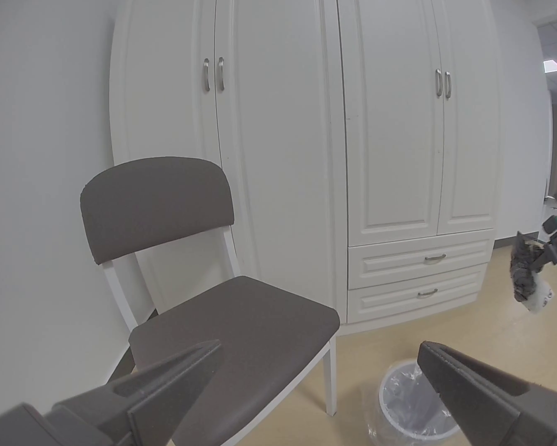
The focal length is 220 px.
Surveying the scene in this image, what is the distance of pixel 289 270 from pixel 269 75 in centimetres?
65.8

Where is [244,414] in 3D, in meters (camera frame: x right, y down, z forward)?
(-0.060, 0.268, 0.239)

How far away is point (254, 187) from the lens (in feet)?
2.29

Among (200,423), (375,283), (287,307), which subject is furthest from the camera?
(375,283)

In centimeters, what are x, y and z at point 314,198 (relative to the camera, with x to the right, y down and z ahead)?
(11.6, -8.1, 70.8)

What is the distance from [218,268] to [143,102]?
2.034ft

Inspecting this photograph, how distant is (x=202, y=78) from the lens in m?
0.61

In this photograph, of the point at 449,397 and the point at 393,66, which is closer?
the point at 449,397

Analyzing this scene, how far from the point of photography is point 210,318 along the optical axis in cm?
46.6

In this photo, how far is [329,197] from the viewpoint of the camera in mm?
706

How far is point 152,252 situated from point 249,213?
0.40 metres

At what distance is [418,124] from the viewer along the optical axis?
2.067 feet

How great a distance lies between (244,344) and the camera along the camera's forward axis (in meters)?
0.37

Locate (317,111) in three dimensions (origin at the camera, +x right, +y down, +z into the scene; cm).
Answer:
(11.1, -35.2, 63.4)

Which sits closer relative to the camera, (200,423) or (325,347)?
(200,423)

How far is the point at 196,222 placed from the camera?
22.38 inches

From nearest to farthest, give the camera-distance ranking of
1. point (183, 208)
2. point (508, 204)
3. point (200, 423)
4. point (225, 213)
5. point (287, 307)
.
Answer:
point (200, 423) → point (287, 307) → point (183, 208) → point (225, 213) → point (508, 204)

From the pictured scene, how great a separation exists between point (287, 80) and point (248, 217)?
455 mm

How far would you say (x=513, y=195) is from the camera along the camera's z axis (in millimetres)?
1196

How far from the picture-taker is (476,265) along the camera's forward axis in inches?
30.30

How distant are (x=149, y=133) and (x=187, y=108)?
0.15 metres

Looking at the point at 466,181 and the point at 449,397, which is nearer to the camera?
the point at 449,397

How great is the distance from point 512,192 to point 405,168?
164.3 cm
